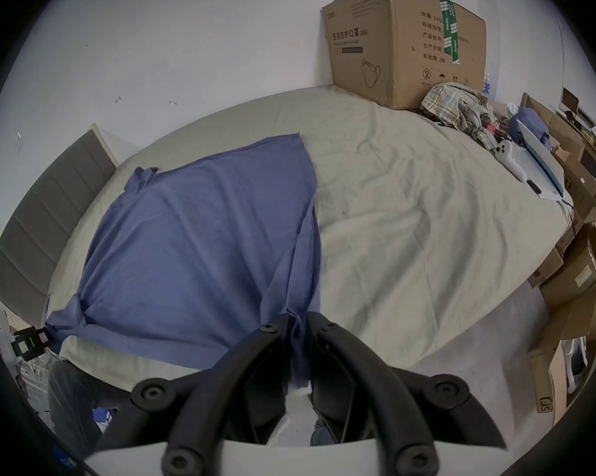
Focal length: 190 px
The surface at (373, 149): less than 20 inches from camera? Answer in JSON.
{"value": true}
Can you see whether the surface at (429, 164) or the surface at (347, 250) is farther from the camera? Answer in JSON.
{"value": "surface at (429, 164)"}
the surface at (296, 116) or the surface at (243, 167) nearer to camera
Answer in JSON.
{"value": "surface at (243, 167)"}
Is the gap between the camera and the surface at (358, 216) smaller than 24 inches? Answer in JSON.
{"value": true}
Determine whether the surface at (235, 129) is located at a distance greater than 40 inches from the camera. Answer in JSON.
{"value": false}
